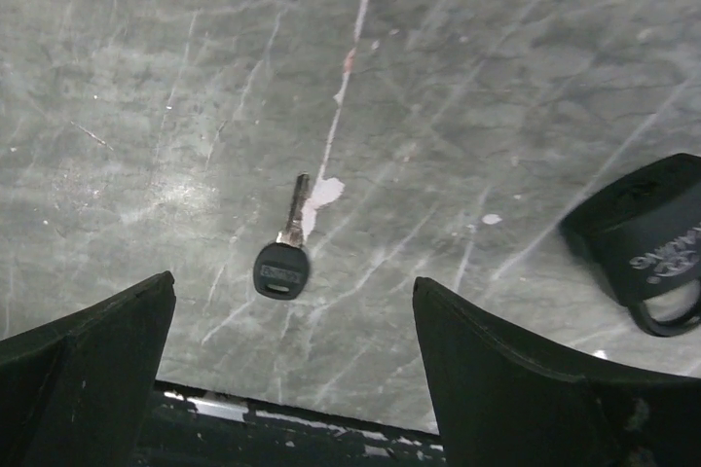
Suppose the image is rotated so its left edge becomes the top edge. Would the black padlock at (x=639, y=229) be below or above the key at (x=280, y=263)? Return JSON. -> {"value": "below"}
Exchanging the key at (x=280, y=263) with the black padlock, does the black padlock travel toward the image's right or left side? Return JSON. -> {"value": "left"}
